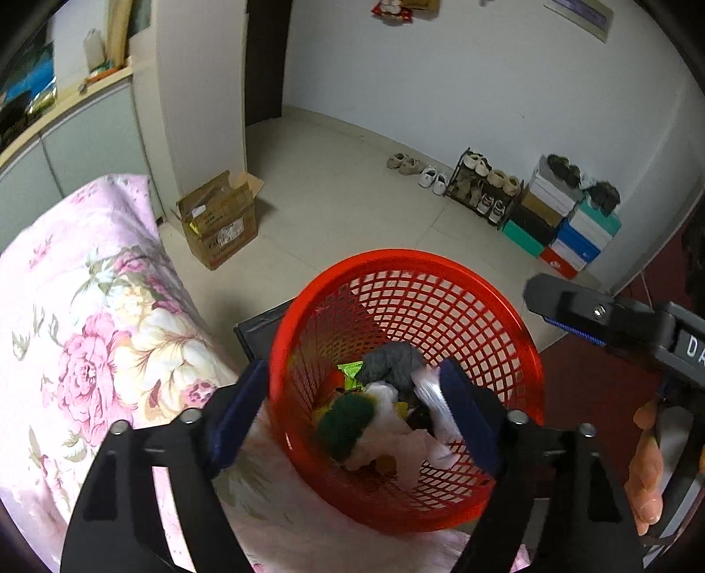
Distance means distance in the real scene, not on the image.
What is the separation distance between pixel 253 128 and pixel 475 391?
2.180 metres

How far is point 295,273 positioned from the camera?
39.55 inches

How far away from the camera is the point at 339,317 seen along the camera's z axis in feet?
0.759

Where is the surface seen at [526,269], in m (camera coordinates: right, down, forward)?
(0.972, -0.130, 1.276)

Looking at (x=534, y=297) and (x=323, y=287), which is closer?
(x=534, y=297)

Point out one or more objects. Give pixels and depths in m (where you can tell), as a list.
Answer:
- open cardboard box (218, 221): 0.839 m
- red mesh basket (406, 258)
- pink floral cloth (88, 309)
- shoe rack (485, 190): 1.331 m
- grey wad (390, 364): 0.261 m

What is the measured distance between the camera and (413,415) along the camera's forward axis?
23.1cm

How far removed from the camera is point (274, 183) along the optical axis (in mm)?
1292

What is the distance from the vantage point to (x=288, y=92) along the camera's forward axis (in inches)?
69.27

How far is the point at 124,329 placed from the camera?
0.122 meters

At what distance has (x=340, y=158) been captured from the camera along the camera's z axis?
154.0 cm

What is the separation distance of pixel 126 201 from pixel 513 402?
0.443 m

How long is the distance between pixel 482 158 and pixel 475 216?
35.7cm

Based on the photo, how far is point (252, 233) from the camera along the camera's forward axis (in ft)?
3.384

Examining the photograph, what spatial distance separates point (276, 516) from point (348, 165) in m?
1.659

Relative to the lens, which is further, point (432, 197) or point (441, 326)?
point (432, 197)

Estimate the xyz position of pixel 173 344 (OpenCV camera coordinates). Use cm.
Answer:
(-10.3, 3.0, 13.1)

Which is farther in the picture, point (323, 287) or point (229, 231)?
point (229, 231)
